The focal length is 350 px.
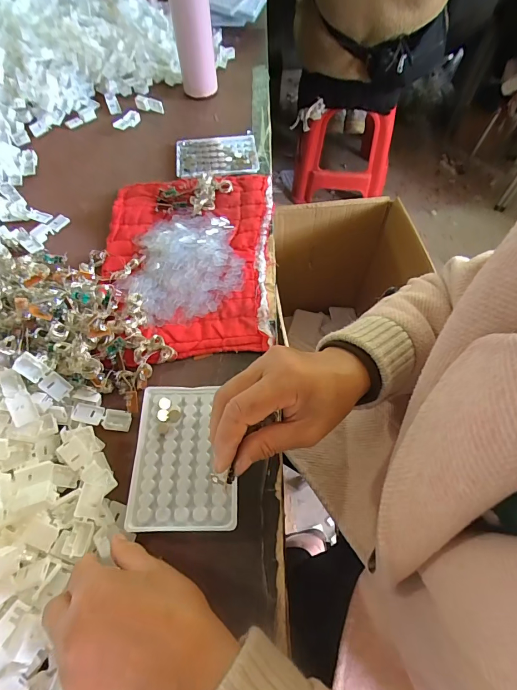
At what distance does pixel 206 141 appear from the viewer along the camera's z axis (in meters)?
0.60

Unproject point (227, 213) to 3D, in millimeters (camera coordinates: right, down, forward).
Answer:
(-45, -190, 513)

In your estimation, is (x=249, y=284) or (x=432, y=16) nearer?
(x=249, y=284)

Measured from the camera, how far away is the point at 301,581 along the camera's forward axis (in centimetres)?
48.9

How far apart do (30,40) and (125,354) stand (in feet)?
2.12

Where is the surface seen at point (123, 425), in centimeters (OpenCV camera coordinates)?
(-14.0, 8.4, 36.7)

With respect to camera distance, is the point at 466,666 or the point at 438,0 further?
the point at 438,0

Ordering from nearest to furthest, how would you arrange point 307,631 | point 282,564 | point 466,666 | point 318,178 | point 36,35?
1. point 466,666
2. point 282,564
3. point 307,631
4. point 36,35
5. point 318,178

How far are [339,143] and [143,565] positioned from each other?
1.79m

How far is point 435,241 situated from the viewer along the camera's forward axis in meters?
1.56

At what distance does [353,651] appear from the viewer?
363 millimetres

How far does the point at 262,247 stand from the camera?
48.1 centimetres

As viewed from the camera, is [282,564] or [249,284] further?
[249,284]

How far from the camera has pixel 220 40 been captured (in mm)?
812

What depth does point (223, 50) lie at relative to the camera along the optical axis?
0.76m

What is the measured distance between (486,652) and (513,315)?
0.18m

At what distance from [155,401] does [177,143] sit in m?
0.47

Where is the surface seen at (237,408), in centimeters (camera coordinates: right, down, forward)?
(-1.3, 4.0, 22.4)

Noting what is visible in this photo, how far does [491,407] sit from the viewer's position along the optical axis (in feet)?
0.61

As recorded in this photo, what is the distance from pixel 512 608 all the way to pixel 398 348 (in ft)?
0.58

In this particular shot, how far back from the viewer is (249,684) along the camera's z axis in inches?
7.51

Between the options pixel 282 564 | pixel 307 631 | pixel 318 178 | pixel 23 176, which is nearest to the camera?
pixel 282 564

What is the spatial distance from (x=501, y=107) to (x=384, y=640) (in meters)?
1.82
